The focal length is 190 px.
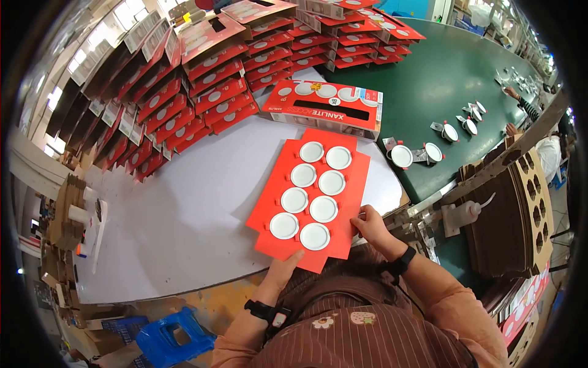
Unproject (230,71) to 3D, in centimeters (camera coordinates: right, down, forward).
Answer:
(-18.6, -33.9, 44.3)

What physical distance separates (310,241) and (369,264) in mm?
194

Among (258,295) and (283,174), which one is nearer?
(258,295)

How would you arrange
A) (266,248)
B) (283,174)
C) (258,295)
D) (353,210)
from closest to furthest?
(258,295)
(266,248)
(353,210)
(283,174)

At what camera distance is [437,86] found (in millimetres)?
681

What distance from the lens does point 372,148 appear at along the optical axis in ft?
1.797

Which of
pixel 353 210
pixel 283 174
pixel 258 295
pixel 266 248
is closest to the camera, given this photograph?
pixel 258 295

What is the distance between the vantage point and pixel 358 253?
0.488 metres

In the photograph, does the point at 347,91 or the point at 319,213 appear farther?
the point at 347,91

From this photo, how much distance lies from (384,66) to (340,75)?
251 millimetres

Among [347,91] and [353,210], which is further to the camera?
[347,91]

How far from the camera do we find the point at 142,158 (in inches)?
18.88

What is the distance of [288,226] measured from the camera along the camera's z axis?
460 mm

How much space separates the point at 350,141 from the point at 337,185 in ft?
0.501

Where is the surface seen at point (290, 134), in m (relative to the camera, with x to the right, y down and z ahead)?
(-0.016, -0.183, 0.613)

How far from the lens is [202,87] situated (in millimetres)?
446

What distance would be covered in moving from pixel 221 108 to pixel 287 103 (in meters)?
0.224

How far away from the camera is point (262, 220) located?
46.9 centimetres

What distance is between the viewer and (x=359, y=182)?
0.496 meters

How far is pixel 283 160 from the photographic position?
0.555m

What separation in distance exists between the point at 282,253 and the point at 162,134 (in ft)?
1.810

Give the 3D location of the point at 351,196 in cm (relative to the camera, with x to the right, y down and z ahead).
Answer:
(14.9, 1.7, 48.6)

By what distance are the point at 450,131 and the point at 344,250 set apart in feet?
1.950
